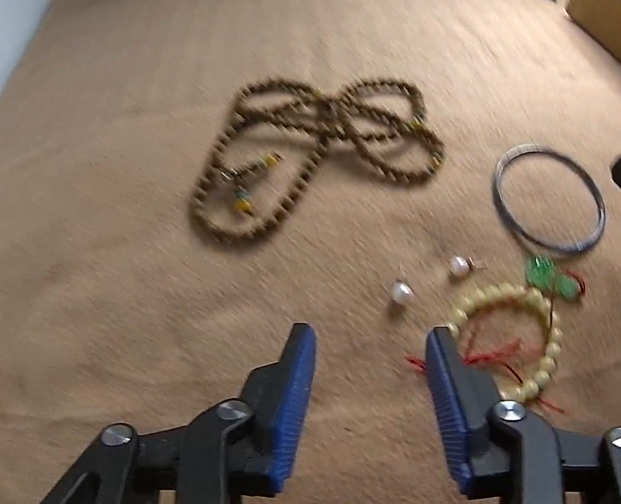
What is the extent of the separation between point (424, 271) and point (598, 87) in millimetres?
225

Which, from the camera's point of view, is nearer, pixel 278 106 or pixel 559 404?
pixel 559 404

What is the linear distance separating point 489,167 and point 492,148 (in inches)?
0.62

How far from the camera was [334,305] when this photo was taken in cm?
17.0

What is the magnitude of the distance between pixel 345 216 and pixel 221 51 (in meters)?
0.170

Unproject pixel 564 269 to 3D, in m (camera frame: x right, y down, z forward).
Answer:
(0.126, 0.010, 0.166)

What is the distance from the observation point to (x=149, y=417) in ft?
0.501

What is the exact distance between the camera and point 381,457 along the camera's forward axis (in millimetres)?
140

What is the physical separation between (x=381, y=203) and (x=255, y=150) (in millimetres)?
75

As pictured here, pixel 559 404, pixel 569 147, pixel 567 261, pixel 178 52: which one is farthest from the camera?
pixel 178 52

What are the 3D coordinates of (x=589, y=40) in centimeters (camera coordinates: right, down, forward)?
(25.3, -19.9, 25.6)

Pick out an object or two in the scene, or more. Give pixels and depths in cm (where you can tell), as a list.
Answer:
- long brown bead necklace (313, 155)
- green pendant (546, 276): 16.5 cm
- thin blue bangle (550, 199)
- cream bead bracelet (517, 339)

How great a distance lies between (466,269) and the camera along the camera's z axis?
17.0 centimetres

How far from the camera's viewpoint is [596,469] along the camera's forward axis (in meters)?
0.055

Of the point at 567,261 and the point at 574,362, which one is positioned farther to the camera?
the point at 567,261

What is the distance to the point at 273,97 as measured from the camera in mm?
229

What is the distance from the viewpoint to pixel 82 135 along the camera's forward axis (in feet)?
0.752

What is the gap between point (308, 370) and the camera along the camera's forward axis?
105 millimetres
